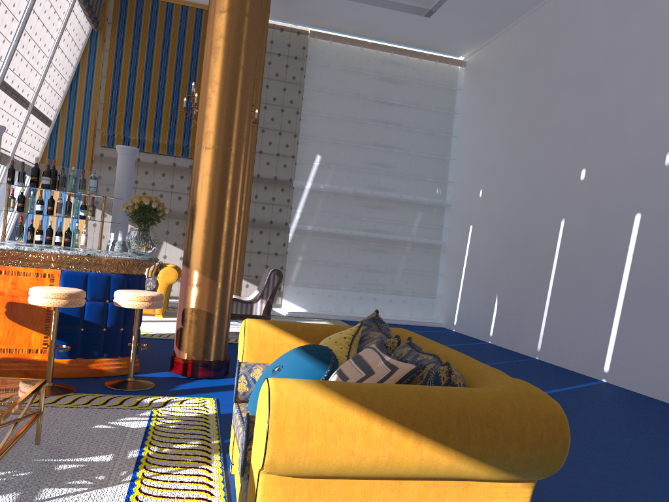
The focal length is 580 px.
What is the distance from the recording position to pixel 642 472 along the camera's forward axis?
12.7 ft

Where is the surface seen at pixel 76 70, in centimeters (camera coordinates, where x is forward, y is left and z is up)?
(1078, 503, 347)

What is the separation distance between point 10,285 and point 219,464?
8.53ft

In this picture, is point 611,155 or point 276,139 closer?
point 611,155

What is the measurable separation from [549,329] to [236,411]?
22.2ft

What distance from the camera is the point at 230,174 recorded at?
5.35 metres

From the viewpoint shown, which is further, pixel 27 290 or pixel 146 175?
pixel 146 175

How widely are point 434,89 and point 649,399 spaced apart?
26.3 ft

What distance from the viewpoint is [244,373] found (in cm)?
294

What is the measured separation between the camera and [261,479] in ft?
5.81

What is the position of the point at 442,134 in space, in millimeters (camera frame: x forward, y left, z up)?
(12467, -2056, 2627)

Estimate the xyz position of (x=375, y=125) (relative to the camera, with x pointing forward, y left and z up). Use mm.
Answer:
(12091, -590, 2753)

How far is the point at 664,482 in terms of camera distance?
374 centimetres

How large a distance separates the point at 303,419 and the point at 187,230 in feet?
13.2

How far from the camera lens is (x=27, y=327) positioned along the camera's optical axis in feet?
15.5

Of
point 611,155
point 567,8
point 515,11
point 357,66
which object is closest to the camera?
point 611,155

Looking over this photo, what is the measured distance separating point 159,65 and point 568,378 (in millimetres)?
8998

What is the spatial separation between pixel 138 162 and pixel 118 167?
17.1ft

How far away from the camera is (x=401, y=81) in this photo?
12.2m

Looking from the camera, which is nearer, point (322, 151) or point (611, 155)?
point (611, 155)

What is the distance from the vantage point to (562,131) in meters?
8.83

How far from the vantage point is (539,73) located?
9612 mm

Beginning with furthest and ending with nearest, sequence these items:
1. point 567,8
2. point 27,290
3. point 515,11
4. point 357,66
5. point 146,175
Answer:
point 357,66, point 146,175, point 515,11, point 567,8, point 27,290
